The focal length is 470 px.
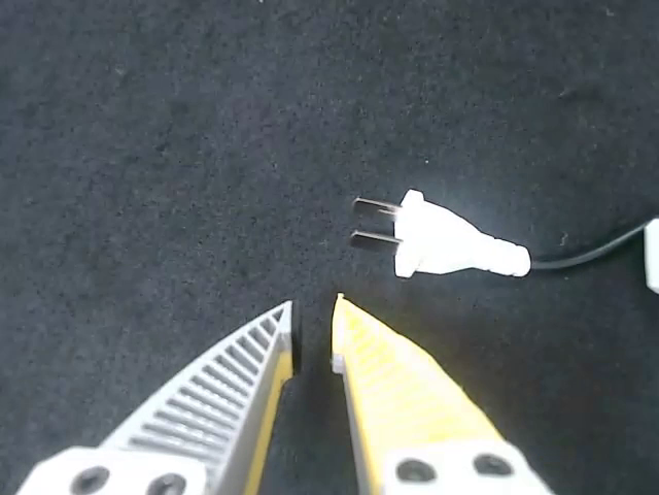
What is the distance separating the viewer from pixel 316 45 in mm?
152

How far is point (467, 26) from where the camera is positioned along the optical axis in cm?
15.1

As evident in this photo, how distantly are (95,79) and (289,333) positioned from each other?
0.105m

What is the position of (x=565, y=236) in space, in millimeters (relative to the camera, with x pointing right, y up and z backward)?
(75, 2, -143)

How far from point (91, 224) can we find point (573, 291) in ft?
0.488

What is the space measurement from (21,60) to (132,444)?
0.447ft

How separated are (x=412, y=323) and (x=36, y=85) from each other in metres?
0.142

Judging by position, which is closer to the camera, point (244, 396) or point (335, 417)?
point (244, 396)

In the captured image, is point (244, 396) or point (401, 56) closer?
point (244, 396)

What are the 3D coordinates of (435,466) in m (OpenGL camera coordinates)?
(0.018, -0.034, -0.071)

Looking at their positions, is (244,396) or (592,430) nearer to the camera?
(244,396)

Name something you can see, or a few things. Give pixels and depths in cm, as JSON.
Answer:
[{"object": "loose plug", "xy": [443, 242], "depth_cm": 13.2}]

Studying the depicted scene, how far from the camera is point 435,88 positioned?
14.9cm

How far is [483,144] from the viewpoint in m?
0.147

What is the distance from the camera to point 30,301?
144 mm

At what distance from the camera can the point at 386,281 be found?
143 millimetres

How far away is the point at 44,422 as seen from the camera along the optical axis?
14.0cm

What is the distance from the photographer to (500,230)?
144 millimetres
